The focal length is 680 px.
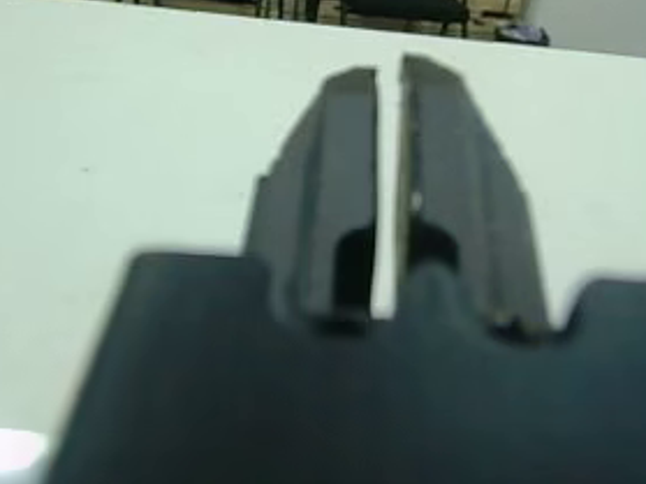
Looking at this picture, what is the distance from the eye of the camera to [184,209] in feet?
1.05

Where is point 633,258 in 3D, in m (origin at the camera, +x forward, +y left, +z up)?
(0.317, -0.147, -0.008)

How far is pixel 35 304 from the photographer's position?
0.26 m

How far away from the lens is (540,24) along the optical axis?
97.07 inches

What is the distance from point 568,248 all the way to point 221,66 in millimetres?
300

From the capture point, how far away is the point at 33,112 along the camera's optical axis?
1.306 ft

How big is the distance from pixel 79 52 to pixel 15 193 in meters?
0.22

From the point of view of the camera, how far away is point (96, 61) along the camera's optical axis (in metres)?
0.49

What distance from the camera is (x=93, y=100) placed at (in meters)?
0.42

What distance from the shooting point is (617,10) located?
2.41m

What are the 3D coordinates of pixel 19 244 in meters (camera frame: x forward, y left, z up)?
(0.286, 0.120, 0.000)

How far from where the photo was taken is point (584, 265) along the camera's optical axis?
30.6 cm

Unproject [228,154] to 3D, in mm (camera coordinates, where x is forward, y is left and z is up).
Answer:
(376, 52, 48)

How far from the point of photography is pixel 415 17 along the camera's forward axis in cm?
220.6
